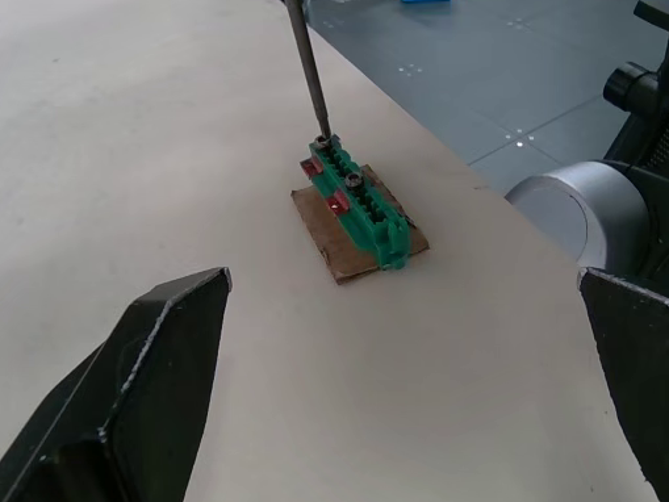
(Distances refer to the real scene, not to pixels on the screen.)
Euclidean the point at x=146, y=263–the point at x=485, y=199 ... 108 mm
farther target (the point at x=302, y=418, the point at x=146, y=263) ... the point at x=146, y=263
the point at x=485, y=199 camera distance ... 163 mm
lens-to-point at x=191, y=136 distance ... 206 mm
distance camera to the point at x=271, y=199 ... 177 mm
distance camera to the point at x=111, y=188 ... 190 mm
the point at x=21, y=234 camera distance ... 179 mm
